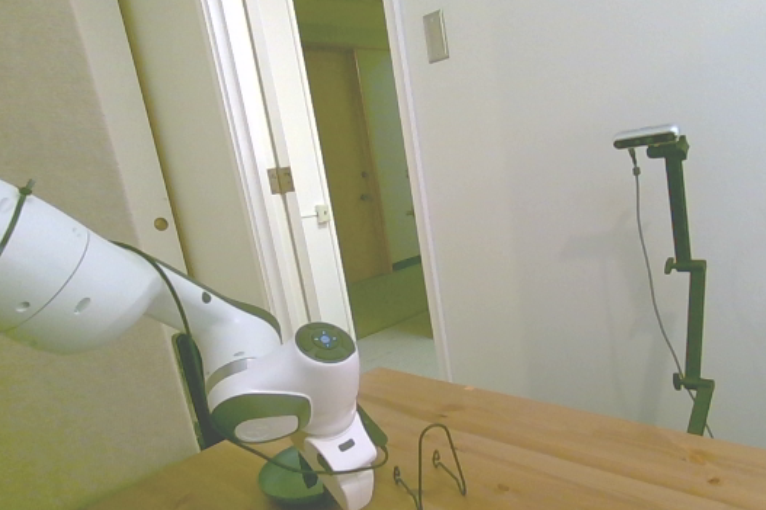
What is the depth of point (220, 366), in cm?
65.6
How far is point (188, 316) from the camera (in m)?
0.655
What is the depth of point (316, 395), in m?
0.664
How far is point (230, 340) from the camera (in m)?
0.679
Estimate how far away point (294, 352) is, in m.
0.643
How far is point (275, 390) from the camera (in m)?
0.640
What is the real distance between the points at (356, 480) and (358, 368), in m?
0.158
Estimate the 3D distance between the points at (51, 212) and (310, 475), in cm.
54.7
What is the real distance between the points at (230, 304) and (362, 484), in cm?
28.5
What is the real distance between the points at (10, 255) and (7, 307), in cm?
4.3
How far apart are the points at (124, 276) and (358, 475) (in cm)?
37.9
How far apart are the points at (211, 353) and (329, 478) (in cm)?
23.5
